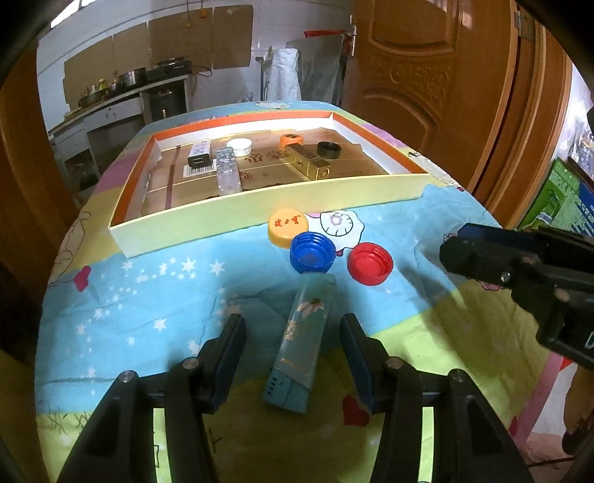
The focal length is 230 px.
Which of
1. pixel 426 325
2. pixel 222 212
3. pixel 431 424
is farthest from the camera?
pixel 222 212

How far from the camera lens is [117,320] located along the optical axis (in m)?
0.112

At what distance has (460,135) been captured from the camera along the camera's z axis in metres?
0.426

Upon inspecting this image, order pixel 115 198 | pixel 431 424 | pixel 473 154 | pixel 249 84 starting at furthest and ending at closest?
pixel 249 84, pixel 473 154, pixel 115 198, pixel 431 424

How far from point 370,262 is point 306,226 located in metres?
0.052

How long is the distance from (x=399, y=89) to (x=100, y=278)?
92.3 centimetres

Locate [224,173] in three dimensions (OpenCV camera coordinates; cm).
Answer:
(-6.3, -7.7, 18.7)

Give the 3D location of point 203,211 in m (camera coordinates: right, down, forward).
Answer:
(-0.063, -0.033, 0.146)

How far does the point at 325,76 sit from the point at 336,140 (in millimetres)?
1420

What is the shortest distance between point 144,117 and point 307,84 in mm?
1228

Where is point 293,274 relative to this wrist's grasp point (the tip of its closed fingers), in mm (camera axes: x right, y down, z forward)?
(0, -25, 17)

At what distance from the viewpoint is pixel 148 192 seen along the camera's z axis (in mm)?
197

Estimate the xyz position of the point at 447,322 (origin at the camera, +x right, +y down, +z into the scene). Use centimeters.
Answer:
(10.5, 4.3, 12.7)

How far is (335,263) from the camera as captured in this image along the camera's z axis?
15.5 centimetres

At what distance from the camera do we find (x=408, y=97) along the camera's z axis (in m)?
0.551

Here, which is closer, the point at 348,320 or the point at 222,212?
the point at 348,320

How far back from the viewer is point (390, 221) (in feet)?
0.618

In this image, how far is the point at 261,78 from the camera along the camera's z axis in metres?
1.515

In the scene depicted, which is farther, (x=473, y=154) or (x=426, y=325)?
(x=473, y=154)

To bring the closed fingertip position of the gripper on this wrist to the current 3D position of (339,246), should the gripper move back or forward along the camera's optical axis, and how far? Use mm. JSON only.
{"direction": "forward", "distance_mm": 34}

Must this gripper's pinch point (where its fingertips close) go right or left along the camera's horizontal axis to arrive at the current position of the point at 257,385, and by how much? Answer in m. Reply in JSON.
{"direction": "left", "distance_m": 0.019}

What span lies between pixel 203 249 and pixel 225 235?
2.0 cm

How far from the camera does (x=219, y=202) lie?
0.474 ft

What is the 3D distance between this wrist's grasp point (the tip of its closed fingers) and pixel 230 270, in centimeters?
5.3

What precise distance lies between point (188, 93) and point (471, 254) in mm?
1747

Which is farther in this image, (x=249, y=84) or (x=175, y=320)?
(x=249, y=84)

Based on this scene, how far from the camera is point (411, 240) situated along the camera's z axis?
0.176 meters
